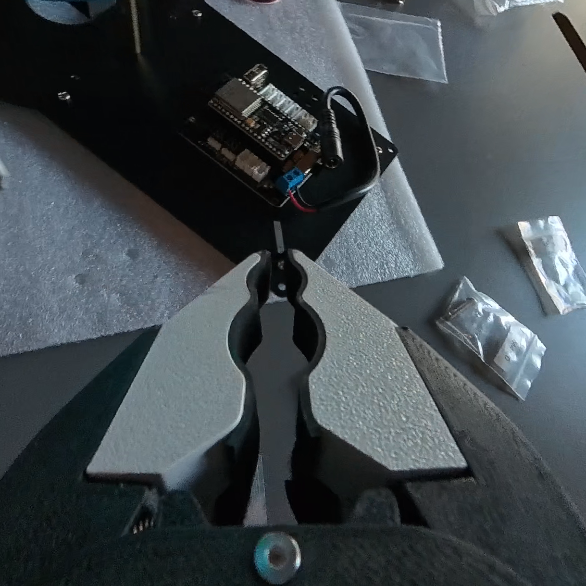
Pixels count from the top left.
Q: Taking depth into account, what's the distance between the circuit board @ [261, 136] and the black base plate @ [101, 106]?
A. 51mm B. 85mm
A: B.
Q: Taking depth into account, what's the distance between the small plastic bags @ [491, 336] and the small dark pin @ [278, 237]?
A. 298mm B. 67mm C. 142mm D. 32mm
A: C.
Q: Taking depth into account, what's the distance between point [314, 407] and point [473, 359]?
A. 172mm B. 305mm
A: A.
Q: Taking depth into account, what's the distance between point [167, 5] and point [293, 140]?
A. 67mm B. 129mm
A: B.
